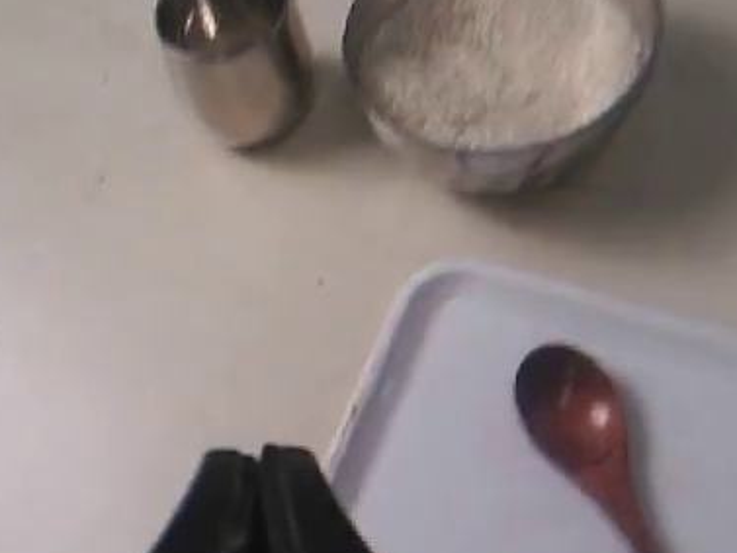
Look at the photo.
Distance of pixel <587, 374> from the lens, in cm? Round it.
41
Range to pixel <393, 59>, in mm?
472
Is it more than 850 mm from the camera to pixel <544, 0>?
No.
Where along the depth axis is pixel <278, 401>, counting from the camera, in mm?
439
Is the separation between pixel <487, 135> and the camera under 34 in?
Yes.
